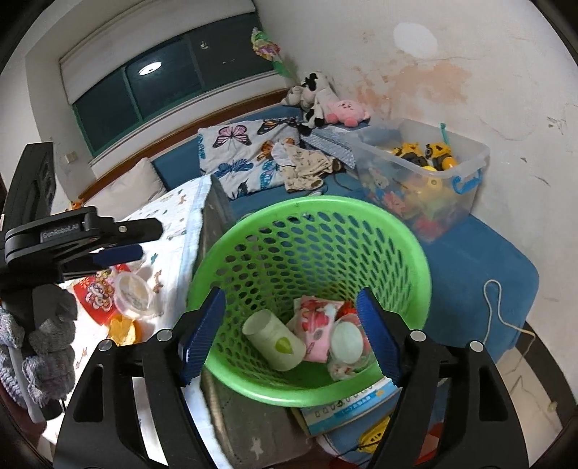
Where along the depth axis is the spot at (298, 180), counting from the camera?
1. 40.1 in
2. 62.2 in

1

From this vantage point, how far off is the spot at (112, 133)?
1. 59.3 in
2. 218.8 in
3. 30.9 in
4. 113.9 in

1

Can you tell how far the spot at (263, 389) is from the camera?
1. 3.1 in
2. 5.7 in
3. 10.6 in

2

From this vantage point, how far off is the spot at (195, 69)?
1. 274.6 in
2. 127.8 in
3. 59.5 in

3

